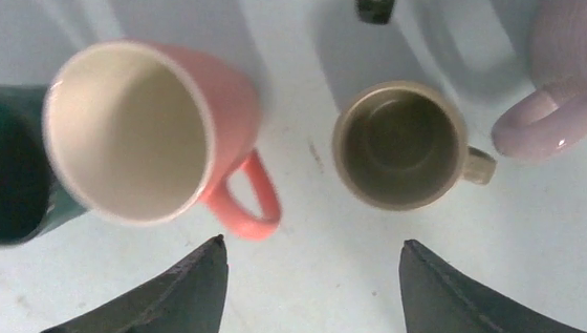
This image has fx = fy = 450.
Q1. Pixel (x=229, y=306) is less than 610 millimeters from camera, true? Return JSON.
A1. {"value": true}

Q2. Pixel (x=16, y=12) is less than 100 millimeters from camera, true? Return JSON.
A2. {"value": false}

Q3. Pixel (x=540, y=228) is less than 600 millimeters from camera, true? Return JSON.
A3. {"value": true}

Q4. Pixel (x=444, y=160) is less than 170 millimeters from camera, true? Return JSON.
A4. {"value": false}

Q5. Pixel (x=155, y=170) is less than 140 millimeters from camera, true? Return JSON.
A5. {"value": false}

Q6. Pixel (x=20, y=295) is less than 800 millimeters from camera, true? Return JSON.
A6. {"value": true}

